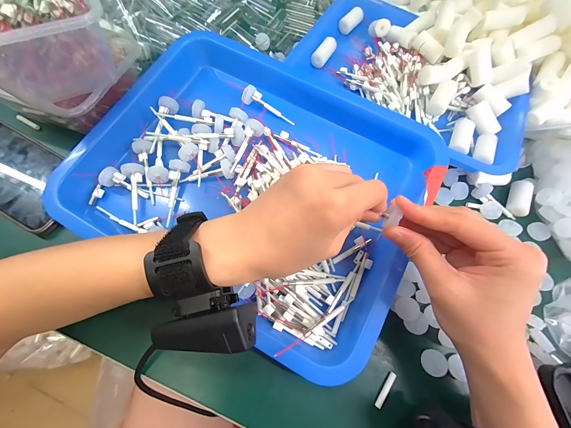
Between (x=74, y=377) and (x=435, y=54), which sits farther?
(x=74, y=377)

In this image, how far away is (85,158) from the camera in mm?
250

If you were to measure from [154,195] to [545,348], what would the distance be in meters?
0.405

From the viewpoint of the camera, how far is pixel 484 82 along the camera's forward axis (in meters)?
0.301

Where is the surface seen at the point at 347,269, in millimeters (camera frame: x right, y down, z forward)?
(61, 54, 242)

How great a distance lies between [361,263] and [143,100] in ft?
0.954

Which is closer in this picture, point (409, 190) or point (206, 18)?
point (409, 190)

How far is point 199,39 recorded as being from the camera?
0.290m

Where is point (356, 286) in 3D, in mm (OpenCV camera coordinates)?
(68, 70, 237)

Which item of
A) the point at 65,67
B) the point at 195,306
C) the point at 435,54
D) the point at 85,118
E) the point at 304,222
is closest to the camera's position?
the point at 304,222

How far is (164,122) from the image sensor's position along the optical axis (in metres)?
0.264

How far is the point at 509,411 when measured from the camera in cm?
15.5

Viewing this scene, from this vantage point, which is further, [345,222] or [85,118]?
[85,118]

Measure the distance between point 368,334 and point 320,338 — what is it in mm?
42

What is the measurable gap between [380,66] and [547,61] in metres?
0.208

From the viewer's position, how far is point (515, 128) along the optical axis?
28.5cm

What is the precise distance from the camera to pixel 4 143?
0.880ft

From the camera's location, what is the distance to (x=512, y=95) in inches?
11.96

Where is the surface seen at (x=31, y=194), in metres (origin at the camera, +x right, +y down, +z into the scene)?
(-0.257, -0.020, 0.251)

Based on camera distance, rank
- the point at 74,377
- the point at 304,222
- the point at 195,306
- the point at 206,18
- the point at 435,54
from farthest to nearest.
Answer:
the point at 74,377, the point at 206,18, the point at 435,54, the point at 195,306, the point at 304,222

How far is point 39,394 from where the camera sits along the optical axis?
753mm

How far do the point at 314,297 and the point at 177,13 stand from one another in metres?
0.451

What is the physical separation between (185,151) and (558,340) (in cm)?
40.5
